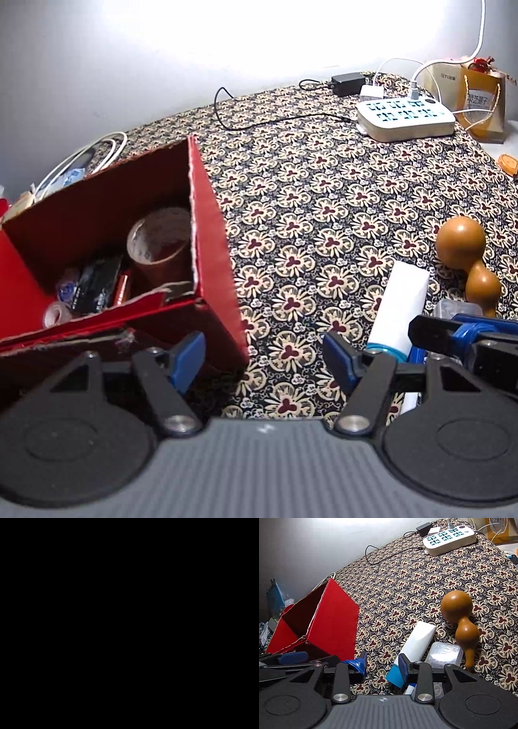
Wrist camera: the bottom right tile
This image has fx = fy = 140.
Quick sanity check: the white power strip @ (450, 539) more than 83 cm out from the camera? no
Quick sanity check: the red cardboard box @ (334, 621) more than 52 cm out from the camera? no
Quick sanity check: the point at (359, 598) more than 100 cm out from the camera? no
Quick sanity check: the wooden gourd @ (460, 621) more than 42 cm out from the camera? no
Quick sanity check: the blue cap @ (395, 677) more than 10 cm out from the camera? yes
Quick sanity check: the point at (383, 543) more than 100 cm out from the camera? no
